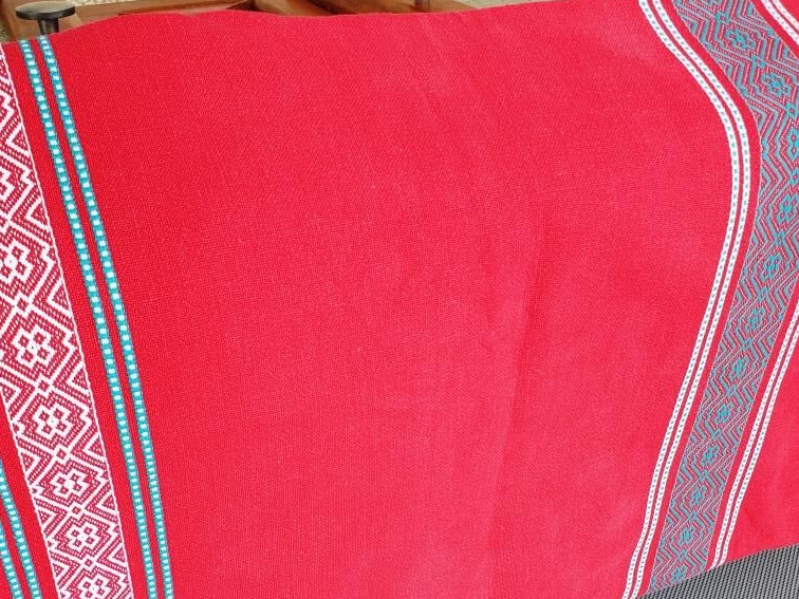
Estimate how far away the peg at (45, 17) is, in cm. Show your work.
Opposite edges: (15, 15), (76, 9)
Physical span: about 3.5 cm
Span in pixels = sqrt((76 - 15)^2 + (15 - 9)^2) = 61 px
Focal length: about 810 px
Distance = focal length * physical span / span in pixels = 810 * 3.5 / 61 = 46.5 cm
